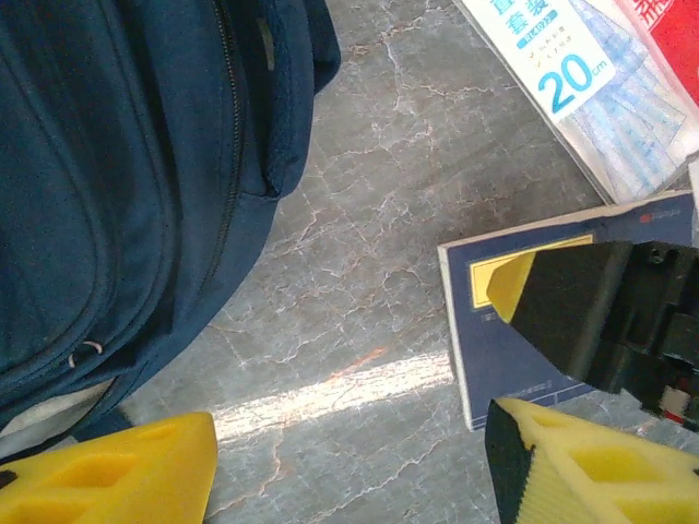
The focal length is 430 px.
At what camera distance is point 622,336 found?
16.6cm

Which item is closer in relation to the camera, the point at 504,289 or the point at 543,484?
the point at 543,484

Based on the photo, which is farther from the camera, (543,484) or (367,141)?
(367,141)

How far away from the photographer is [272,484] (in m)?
0.274

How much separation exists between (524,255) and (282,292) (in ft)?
0.448

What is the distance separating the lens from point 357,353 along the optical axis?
10.81 inches

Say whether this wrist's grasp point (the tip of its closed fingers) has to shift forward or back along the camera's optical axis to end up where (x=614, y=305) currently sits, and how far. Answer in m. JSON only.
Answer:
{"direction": "forward", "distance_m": 0.078}

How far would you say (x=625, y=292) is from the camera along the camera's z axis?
0.563 feet

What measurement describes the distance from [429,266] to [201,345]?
14.9cm

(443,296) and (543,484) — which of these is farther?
(443,296)

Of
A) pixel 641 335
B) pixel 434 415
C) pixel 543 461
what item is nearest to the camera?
pixel 543 461

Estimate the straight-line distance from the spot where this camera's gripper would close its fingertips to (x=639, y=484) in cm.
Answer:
5.3

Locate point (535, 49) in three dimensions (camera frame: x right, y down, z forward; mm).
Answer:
(120, -133, 266)

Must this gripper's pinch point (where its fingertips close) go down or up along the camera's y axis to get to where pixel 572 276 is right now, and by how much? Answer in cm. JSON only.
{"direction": "up", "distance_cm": 2.9}

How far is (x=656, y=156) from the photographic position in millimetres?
299

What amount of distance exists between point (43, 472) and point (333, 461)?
241 mm

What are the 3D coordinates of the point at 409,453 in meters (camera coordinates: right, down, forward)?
(0.044, 0.130, 0.292)

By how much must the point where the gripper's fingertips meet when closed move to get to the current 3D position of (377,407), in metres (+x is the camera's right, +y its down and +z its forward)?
(0.021, 0.061, 0.189)

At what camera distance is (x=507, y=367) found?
295mm

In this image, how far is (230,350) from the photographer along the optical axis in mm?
257

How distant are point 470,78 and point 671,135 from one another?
15.5 cm

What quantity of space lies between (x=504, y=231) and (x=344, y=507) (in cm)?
21.2

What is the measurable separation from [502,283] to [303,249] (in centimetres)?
11.4

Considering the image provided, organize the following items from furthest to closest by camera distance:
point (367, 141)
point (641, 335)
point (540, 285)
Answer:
1. point (367, 141)
2. point (540, 285)
3. point (641, 335)

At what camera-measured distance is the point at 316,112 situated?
0.818 ft

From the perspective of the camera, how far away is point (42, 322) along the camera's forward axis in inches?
5.71

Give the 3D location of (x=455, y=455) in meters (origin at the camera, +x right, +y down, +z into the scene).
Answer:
(0.079, 0.136, 0.301)
